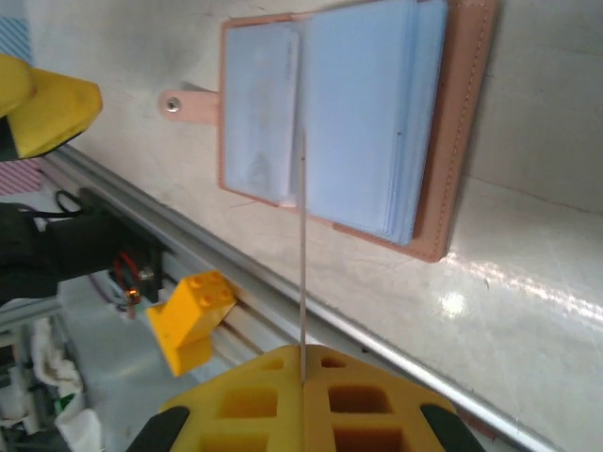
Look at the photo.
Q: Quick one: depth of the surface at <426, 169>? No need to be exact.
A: 15 centimeters or so.
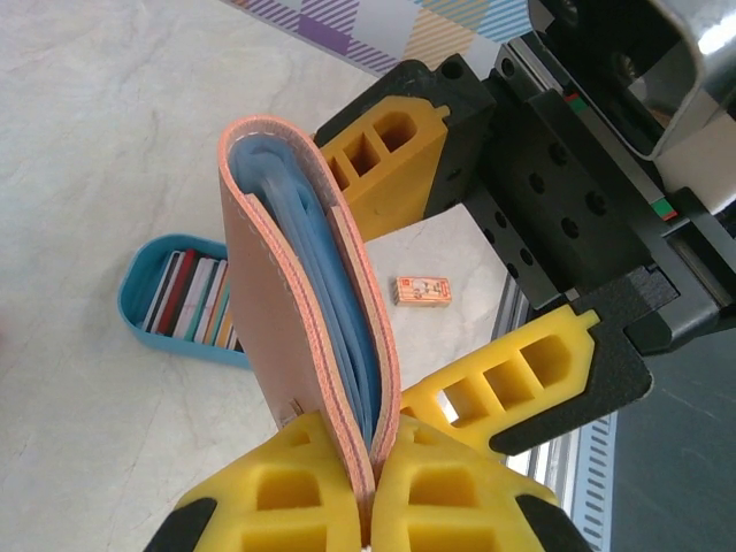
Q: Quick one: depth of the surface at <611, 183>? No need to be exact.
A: 11 centimeters or so.
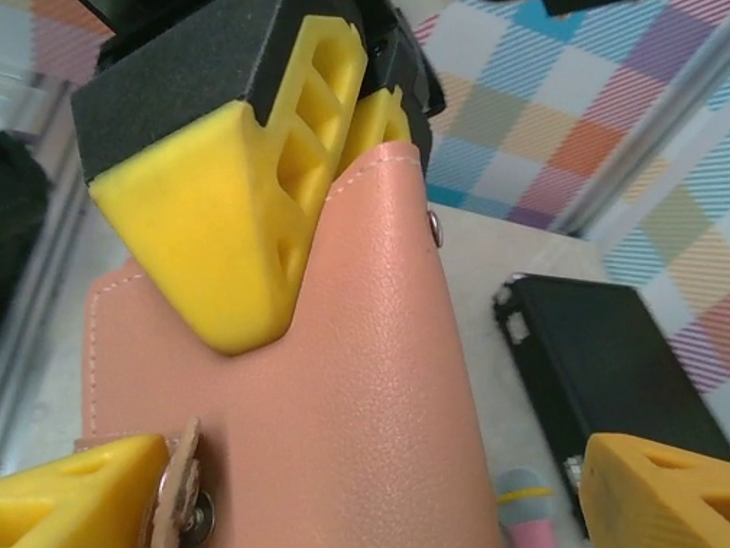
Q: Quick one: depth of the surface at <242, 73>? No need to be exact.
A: 9 centimeters or so.
